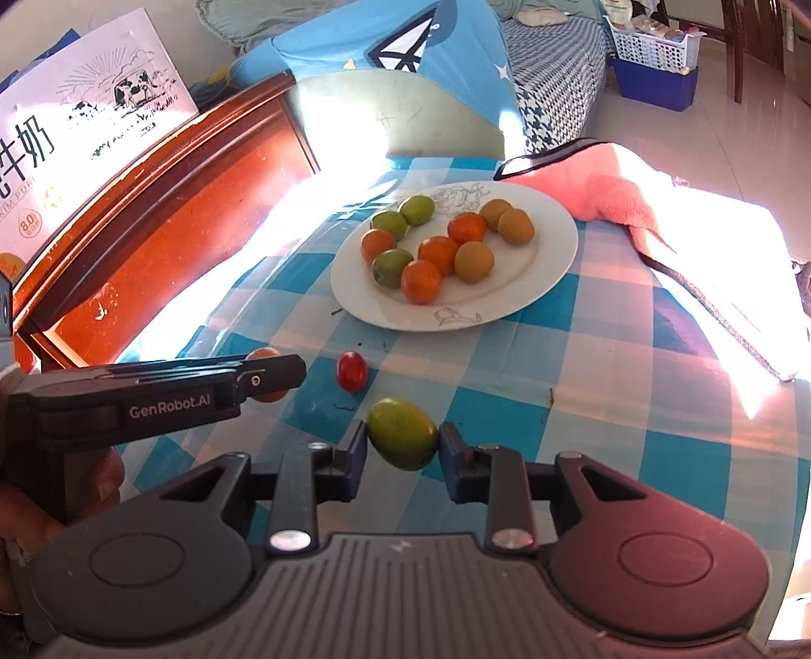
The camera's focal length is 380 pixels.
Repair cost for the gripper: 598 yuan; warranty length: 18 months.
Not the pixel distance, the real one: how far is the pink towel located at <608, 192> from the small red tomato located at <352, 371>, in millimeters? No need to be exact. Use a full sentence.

The direct distance between the pink towel located at <608, 192> and the small red tomato located at <352, 371> works out to 247mm.

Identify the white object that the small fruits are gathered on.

It is a plate.

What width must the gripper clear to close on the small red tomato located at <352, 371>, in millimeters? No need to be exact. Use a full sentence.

From the image, the width of the small red tomato located at <352, 371> is estimated at 22mm.

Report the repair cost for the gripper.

598 yuan

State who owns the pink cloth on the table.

I can't tell from the photo who owns the pink cloth.

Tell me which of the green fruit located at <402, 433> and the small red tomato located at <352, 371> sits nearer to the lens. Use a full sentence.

Comparing the green fruit located at <402, 433> with the small red tomato located at <352, 371>, the nearer to the camera is the green fruit.

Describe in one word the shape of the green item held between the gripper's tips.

Oval

